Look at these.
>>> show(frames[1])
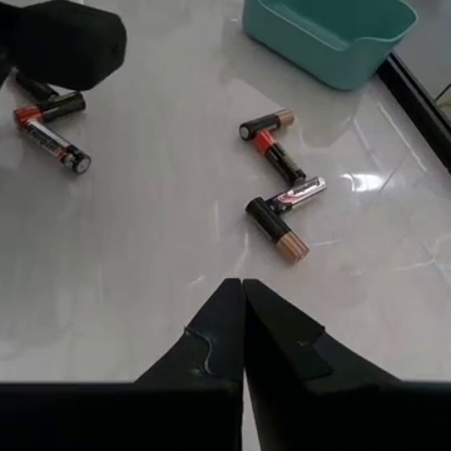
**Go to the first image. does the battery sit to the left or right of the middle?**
left

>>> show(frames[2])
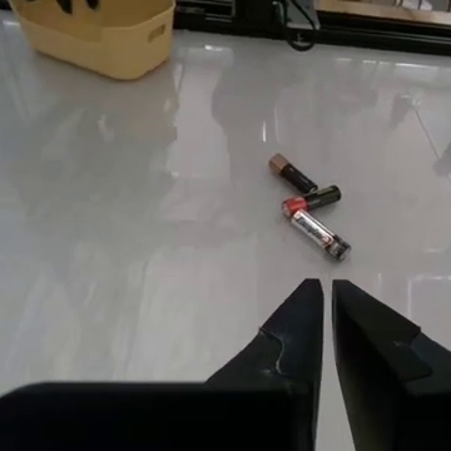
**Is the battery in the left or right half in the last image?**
right

